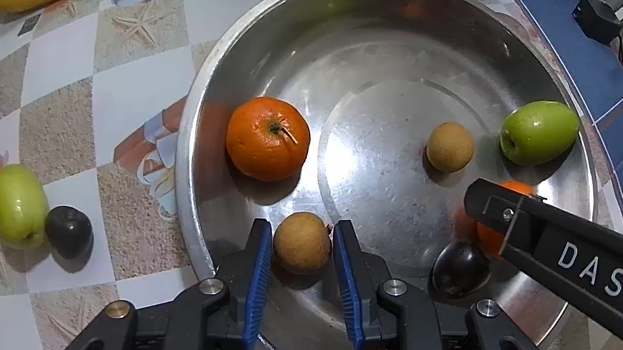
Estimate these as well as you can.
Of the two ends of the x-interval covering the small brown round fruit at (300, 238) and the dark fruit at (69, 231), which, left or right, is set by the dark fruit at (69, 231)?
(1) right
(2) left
(2) left
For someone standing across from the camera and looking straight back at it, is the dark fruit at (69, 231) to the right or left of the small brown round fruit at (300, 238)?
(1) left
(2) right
(2) right
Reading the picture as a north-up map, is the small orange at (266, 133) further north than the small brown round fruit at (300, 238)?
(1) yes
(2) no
(1) yes
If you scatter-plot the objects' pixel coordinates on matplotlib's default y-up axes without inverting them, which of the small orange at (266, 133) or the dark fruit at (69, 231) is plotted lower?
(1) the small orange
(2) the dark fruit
(1) the small orange
